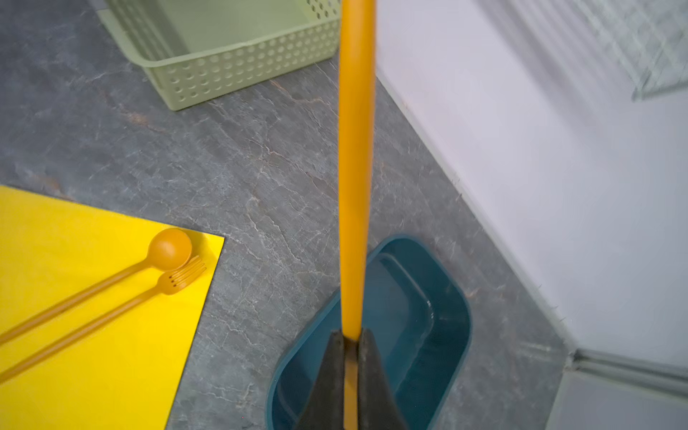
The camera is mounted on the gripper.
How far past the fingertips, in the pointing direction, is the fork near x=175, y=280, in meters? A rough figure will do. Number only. 0.14
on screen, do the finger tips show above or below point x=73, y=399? above
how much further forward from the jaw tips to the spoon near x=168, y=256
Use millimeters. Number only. 141
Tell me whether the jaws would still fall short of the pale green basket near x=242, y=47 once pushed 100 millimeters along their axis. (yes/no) yes
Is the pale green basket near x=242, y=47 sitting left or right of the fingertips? left
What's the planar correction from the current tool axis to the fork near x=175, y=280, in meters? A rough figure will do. left: 0.18; down: 0.09
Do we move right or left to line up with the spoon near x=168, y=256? left
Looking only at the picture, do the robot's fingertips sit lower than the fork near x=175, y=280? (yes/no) yes
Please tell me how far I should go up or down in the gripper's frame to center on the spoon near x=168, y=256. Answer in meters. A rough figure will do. down: 0.07
